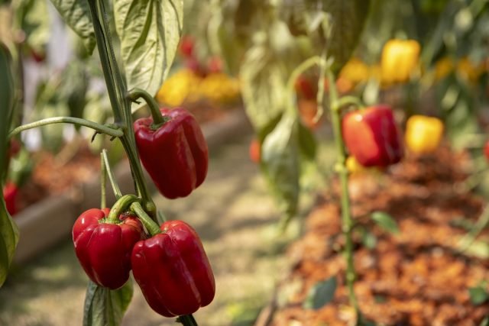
Give me the longest visible dimension of the red pepper cluster at column 169, row 244.
0.19 meters
the yellow bell pepper at column 399, row 60 how wide
0.08 meters
Can you tell me which is farther away, the green stem at column 343, row 188 or the red pepper cluster at column 169, row 244?
The green stem
What does the ripening pepper at column 173, row 270 measure across?
0.07 meters
